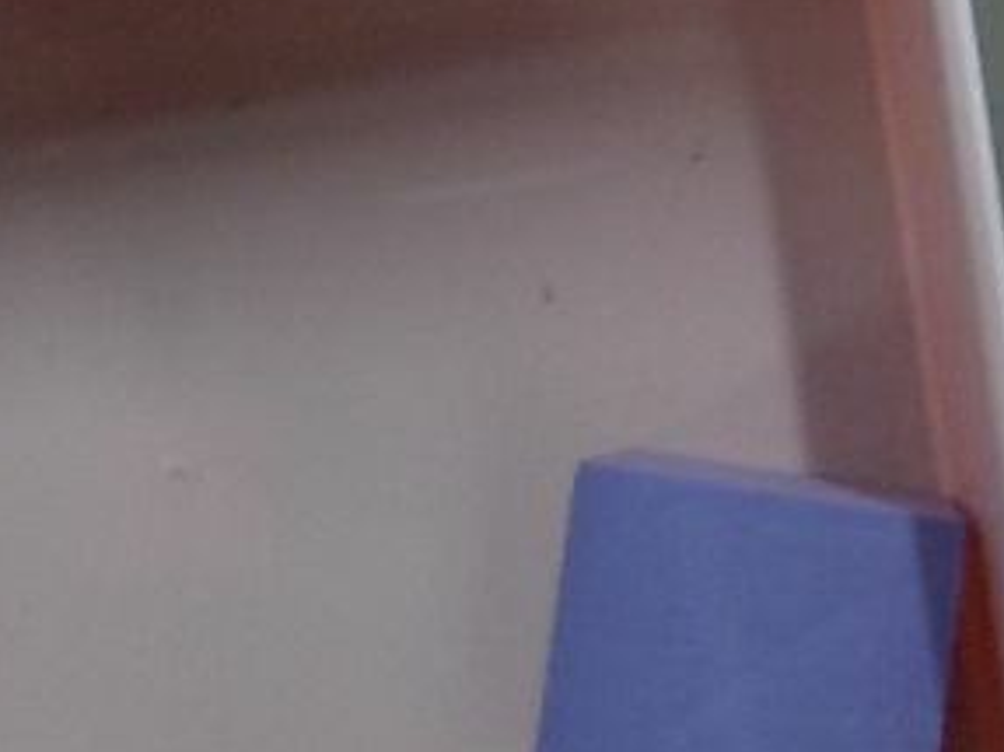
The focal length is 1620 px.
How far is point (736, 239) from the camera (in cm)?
31.5
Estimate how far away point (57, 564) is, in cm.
33.7
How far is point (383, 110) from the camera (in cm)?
33.5
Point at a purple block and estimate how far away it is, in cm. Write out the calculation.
Pixel: (739, 750)
Endpoints: (549, 663), (944, 720)
Size in pixels = sqrt((944 - 549)^2 + (720 - 663)^2) = 399 px
Physical size ≈ 6.0 cm
Depth = focal length * physical size / size in pixels = 1620 * 6.0 / 399 = 24.4 cm
